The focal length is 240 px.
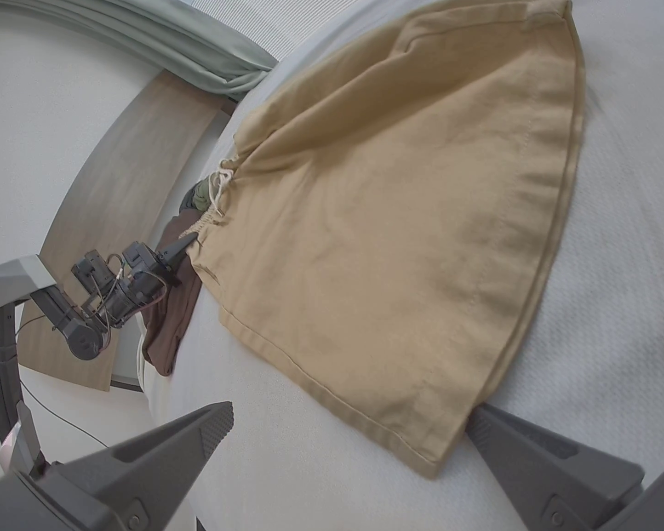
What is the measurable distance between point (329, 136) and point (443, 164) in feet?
0.356

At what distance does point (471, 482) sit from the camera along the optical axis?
5.5 centimetres

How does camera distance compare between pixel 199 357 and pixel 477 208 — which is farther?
pixel 199 357

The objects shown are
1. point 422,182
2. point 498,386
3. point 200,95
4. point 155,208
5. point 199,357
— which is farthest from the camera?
point 200,95

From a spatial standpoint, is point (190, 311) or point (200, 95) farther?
point (200, 95)

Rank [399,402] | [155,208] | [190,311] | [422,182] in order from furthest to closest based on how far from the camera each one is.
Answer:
[155,208] → [190,311] → [422,182] → [399,402]

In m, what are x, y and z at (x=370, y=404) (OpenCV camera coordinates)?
(0.017, 0.062, 0.096)

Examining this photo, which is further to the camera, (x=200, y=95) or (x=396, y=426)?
(x=200, y=95)

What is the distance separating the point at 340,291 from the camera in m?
0.136

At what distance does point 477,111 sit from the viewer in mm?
108

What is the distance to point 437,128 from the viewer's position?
123 mm

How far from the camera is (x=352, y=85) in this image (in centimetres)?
14.1

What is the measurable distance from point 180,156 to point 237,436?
3.866 feet

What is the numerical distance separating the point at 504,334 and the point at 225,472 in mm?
230

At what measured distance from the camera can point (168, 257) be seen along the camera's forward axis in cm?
35.3

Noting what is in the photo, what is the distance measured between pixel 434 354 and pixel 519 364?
32mm

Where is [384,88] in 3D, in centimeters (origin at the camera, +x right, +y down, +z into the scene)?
(3.3, -11.7, 13.6)

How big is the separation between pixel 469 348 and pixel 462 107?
5.12 inches

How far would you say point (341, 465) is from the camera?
9.1 centimetres

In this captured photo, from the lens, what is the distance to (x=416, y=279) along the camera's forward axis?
0.105 metres

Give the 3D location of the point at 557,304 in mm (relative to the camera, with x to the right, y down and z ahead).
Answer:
(76, 12, 60)

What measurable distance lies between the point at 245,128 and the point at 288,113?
3.19 inches

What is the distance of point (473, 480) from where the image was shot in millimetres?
55
